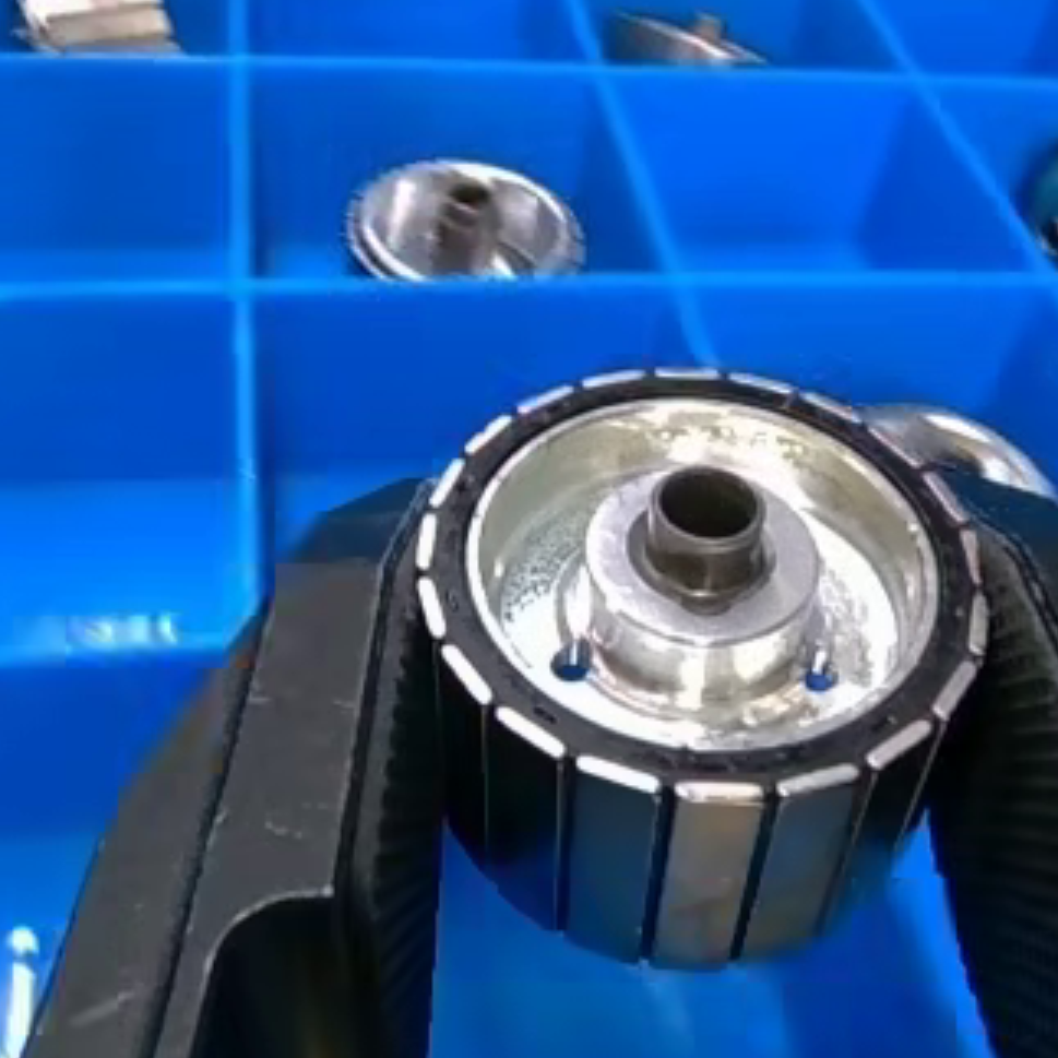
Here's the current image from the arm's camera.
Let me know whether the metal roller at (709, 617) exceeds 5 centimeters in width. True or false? false
